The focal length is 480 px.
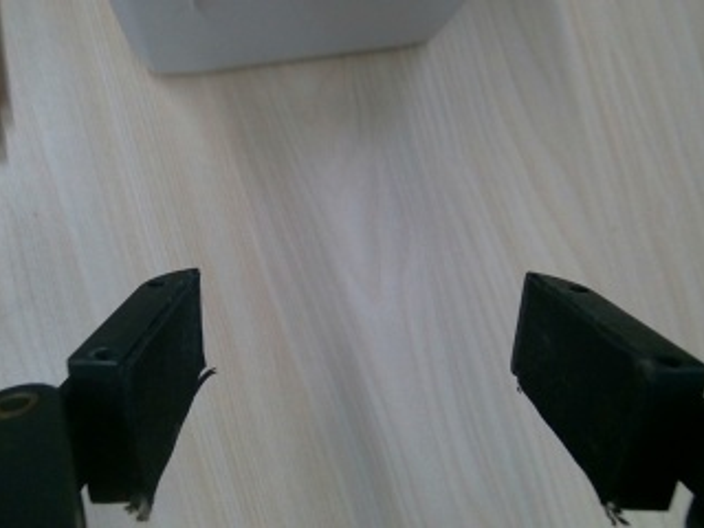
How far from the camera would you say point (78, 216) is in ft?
0.686

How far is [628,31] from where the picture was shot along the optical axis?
0.981 ft

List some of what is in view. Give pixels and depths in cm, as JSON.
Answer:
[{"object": "box", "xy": [273, 29], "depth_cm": 21.9}]

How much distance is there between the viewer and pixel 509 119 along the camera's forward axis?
27.3cm

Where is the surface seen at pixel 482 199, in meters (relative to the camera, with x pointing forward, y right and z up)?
(0.267, 0.070, 0.035)

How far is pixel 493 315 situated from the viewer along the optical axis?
0.265m

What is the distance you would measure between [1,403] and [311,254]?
0.594 ft

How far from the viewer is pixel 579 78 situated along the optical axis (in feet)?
0.944

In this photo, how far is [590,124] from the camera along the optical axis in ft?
0.945

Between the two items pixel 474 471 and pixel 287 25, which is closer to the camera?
pixel 287 25

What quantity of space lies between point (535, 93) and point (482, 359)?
0.152 metres

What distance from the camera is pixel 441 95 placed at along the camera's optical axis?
0.862 ft

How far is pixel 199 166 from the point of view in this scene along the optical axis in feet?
0.740

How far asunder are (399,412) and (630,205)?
7.18 inches

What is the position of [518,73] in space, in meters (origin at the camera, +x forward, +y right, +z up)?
(0.276, 0.092, 0.107)

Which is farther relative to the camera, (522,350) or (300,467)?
(300,467)

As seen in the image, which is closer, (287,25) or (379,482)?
(287,25)

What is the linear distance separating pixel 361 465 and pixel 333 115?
17.8cm
